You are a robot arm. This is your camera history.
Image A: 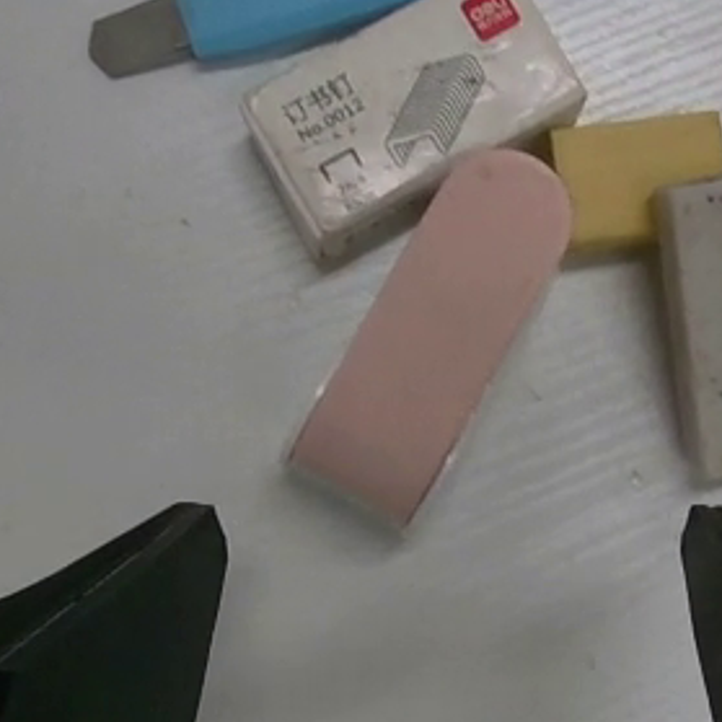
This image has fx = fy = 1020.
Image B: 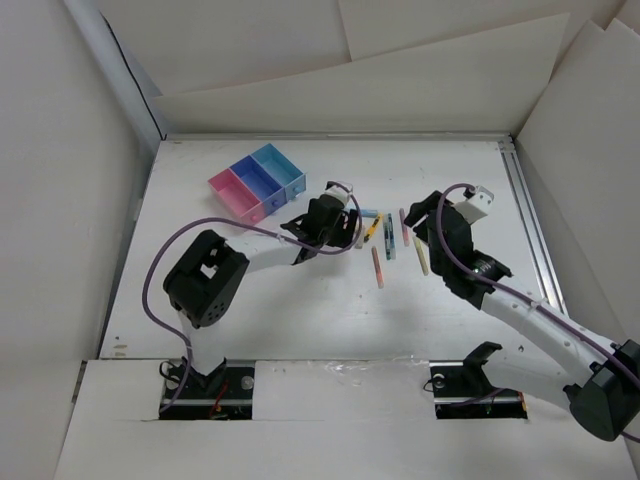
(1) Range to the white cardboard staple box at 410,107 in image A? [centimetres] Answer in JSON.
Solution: {"estimate_cm": 18.0}
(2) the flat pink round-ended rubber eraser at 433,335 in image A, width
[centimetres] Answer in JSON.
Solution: {"estimate_cm": 2.3}
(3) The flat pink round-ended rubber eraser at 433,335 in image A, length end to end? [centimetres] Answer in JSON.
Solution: {"estimate_cm": 6.4}
